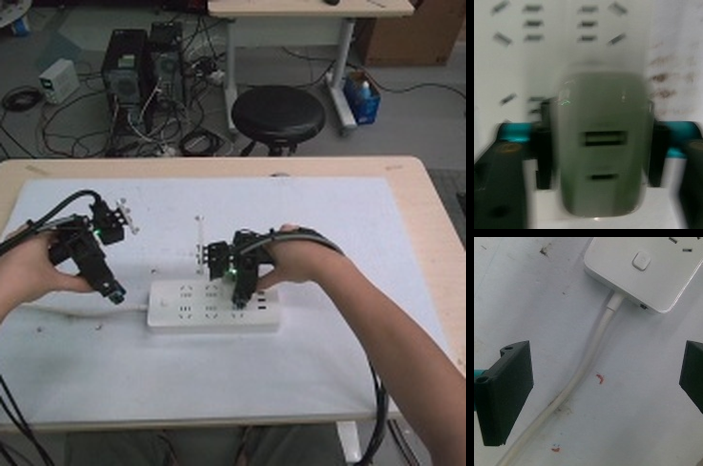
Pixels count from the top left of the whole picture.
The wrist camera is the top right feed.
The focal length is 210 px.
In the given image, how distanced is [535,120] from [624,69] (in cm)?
5.1

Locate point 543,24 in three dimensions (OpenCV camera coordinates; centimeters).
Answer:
(-2.1, -4.2, 9.5)

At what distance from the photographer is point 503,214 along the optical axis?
0.047 m

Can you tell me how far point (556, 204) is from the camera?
0.115 metres

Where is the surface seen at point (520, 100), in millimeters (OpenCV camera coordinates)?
(-35, -7, 103)

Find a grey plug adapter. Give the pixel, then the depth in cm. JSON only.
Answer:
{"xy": [602, 162], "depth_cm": 8.1}

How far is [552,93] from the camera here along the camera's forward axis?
10.3 centimetres

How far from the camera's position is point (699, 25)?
0.134 metres

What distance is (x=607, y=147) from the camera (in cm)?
8.0

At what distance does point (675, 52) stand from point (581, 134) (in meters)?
0.096

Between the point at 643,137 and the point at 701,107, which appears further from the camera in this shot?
the point at 701,107

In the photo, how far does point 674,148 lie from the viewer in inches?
3.44

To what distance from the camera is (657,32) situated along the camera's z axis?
0.132 meters

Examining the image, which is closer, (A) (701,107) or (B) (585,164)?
(B) (585,164)

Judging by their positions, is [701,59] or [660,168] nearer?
[660,168]

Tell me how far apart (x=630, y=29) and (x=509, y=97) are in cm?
6.8

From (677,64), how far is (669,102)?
0.084ft

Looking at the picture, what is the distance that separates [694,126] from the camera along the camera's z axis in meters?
0.092
